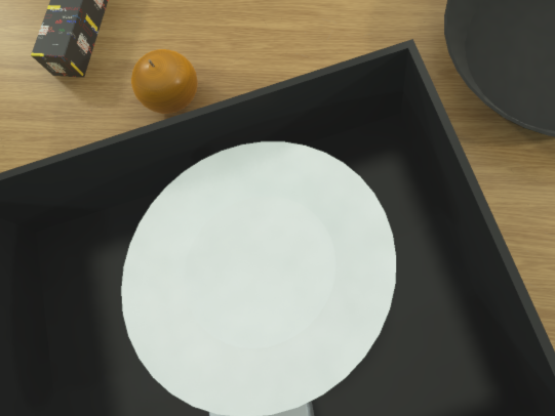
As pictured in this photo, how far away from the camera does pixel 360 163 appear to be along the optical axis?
507 mm

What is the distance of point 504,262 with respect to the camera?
1.136 feet

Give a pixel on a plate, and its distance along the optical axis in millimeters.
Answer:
(259, 279), 398 millimeters

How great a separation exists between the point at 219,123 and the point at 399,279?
0.695 ft

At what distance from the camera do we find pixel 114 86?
58.4 centimetres

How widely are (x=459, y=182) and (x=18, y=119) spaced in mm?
477

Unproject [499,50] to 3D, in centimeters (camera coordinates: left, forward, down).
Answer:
(-22.9, 51.4, -16.3)

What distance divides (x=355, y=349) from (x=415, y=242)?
15.8 centimetres

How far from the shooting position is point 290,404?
1.144 feet

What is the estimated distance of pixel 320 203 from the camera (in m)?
0.408

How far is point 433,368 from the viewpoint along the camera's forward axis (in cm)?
44.5

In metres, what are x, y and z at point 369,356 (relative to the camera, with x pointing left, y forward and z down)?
(-0.081, 0.457, 0.128)

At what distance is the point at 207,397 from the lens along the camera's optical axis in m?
0.364

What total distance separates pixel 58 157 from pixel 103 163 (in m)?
0.035

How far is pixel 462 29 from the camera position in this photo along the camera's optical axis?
1.694 ft
